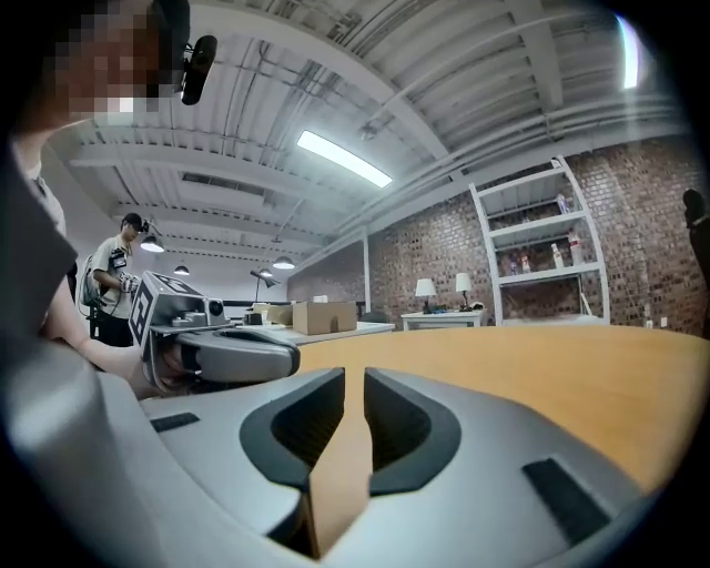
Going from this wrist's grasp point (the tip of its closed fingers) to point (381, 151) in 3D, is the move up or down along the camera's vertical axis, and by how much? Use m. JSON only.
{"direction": "up", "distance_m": 1.609}

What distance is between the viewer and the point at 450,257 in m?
1.739

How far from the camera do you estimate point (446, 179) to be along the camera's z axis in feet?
5.795

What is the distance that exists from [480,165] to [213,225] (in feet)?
14.468

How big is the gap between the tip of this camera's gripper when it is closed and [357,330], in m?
0.635

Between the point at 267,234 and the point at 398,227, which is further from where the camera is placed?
the point at 267,234

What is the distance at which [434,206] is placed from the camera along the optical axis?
75.07 inches

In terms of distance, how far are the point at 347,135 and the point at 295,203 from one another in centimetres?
152.8

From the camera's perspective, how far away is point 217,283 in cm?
355.9

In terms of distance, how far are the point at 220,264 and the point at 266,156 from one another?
10.749 ft

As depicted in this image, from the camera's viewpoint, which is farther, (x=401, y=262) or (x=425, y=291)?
(x=401, y=262)

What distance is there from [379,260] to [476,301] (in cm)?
144.9

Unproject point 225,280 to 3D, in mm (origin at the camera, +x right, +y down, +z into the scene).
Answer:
(-3362, -39, 3679)

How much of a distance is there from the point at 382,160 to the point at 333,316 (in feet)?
6.783

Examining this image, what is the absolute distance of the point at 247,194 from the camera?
6.678 ft

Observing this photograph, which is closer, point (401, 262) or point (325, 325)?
point (325, 325)

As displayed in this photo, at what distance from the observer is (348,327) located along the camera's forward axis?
27.49 inches

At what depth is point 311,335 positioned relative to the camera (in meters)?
0.599

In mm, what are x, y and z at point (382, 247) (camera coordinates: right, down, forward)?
(408, -516, 2497)

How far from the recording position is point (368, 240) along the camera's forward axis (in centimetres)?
271.5

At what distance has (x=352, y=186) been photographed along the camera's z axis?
230.8 cm

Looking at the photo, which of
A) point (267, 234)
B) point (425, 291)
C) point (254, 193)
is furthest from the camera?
point (267, 234)

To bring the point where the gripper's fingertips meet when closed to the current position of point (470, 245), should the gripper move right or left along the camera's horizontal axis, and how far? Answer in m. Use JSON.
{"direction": "right", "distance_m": 1.267}

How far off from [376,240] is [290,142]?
1.798 m

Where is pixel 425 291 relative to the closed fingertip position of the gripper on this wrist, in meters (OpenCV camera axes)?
(0.612, 0.030, 1.268)

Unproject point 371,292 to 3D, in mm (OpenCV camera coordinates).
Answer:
(246, 169, 2611)

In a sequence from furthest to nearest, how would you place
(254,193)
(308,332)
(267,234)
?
(267,234) → (254,193) → (308,332)
